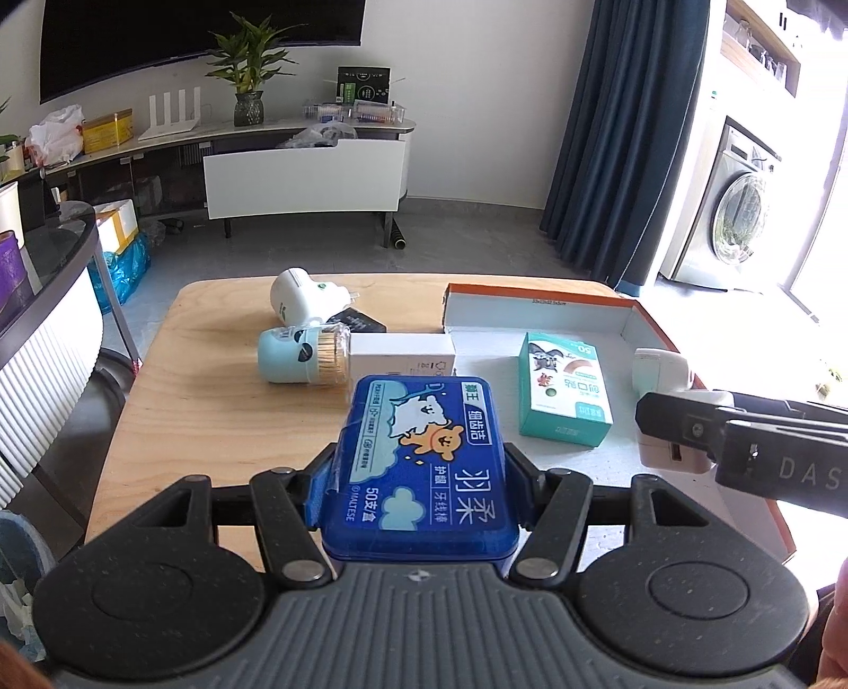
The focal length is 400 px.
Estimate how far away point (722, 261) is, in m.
1.400
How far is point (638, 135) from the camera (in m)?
0.941
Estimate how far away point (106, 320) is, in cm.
86.7
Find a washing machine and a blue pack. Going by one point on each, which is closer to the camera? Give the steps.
Washing machine: at (720, 245), depth ≈ 133.1 cm
Blue pack: at (416, 484), depth ≈ 11.0 cm
Comparison: 11.0 < 133.1
Answer: blue pack
